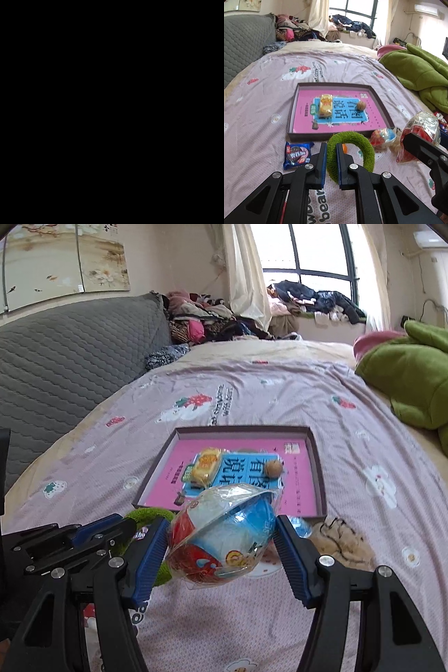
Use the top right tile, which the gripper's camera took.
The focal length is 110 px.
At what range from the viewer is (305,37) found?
1.410 meters

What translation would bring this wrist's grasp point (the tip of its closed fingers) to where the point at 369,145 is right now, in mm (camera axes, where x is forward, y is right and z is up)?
(8, 51, -4)

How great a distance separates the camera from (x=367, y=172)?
0.224 feet

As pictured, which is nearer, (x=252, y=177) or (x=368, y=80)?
(x=252, y=177)

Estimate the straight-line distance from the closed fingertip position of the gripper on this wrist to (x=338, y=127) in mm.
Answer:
164

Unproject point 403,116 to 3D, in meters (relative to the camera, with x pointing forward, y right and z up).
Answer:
(0.358, 0.263, -0.015)

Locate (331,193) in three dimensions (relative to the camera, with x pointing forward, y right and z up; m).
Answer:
(0.165, -0.007, -0.160)

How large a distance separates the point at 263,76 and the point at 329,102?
0.410 meters

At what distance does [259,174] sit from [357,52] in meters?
1.271

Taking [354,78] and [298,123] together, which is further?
[354,78]

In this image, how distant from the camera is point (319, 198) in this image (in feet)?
0.504

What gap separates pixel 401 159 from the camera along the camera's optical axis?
0.307ft

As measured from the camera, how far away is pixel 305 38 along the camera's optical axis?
141.3 centimetres

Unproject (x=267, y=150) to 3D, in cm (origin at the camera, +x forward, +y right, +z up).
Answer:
(20.7, -16.7, -9.1)

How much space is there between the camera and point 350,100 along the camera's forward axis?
15.10 inches

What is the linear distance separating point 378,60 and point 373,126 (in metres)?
0.739

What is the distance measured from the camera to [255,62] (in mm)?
590

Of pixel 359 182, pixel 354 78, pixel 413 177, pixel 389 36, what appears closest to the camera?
pixel 359 182

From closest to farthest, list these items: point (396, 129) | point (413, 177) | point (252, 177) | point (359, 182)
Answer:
1. point (359, 182)
2. point (252, 177)
3. point (413, 177)
4. point (396, 129)

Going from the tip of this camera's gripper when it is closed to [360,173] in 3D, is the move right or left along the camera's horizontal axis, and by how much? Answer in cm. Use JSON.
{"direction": "right", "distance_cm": 2.3}

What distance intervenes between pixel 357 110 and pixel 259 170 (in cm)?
33.5

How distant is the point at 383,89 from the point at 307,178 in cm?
51.5

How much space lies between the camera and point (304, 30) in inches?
54.74

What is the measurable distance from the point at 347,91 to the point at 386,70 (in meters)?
0.415

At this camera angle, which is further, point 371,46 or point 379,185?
point 371,46

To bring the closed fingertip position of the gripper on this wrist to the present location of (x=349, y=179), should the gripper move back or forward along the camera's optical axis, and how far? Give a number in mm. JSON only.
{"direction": "back", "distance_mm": 62}

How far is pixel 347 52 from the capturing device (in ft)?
3.093
